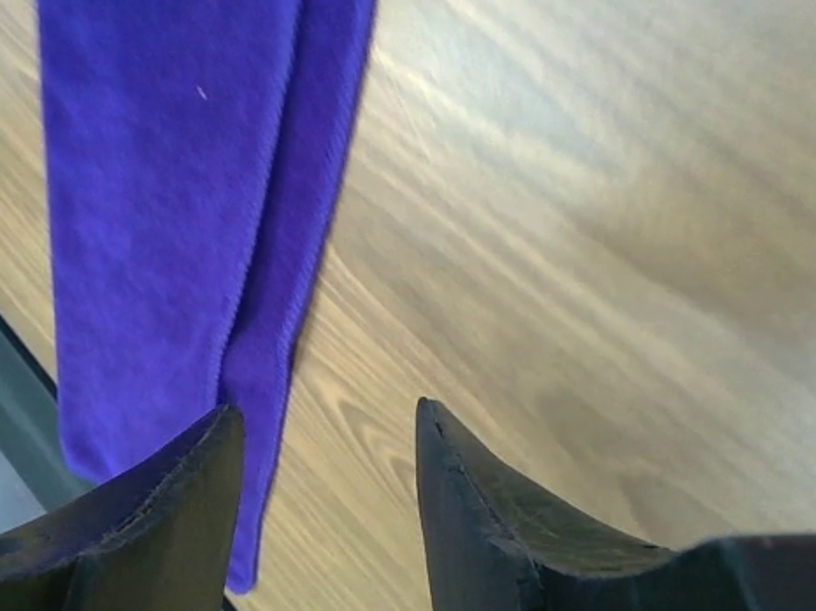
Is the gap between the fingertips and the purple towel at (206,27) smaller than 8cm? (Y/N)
N.
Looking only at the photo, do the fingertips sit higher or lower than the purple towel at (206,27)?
Lower.
